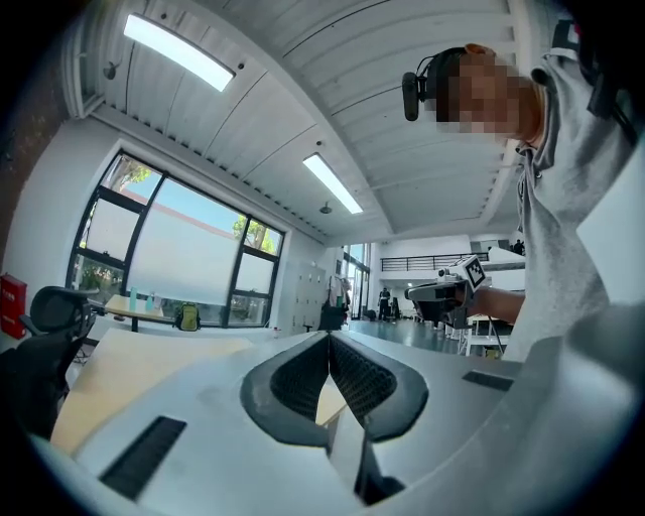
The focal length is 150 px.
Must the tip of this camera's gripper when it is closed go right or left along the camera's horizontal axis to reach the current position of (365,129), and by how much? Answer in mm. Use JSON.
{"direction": "right", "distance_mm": 403}

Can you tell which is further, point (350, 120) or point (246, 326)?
point (246, 326)

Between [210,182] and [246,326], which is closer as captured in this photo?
[210,182]

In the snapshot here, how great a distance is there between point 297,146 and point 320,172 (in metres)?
0.495

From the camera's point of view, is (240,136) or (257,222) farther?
(257,222)

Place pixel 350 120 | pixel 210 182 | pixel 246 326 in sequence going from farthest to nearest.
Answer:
pixel 246 326 → pixel 210 182 → pixel 350 120

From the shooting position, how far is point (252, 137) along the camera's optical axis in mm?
1459

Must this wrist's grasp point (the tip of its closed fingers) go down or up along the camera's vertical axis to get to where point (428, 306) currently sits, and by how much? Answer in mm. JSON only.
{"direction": "down", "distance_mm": 52}

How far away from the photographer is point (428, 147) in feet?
4.300

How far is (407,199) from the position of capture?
224.6 centimetres

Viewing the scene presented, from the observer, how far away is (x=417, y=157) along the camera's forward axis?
1.486 metres

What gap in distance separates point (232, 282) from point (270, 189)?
179.5 centimetres

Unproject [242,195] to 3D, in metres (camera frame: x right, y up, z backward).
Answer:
(-1.443, 1.069, -2.328)

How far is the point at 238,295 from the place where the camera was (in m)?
2.578

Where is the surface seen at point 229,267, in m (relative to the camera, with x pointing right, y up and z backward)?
(-1.754, -0.194, -2.487)

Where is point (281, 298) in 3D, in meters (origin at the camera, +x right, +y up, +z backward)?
(-0.914, -0.865, -3.005)

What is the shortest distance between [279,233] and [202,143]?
232.4cm

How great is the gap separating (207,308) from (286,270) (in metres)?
1.671

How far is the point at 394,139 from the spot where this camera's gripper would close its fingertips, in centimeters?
196.4

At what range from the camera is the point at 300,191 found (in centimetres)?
248.1

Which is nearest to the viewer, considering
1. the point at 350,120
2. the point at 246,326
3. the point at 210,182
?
the point at 350,120

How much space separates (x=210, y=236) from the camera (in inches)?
87.87

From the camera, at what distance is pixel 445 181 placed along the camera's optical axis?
1697 millimetres

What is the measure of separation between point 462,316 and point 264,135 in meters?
2.208

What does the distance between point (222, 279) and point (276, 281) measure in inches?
44.74

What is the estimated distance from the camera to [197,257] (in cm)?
204.4

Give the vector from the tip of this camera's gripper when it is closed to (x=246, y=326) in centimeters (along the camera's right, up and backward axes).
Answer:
(-157.6, -131.1, -253.9)
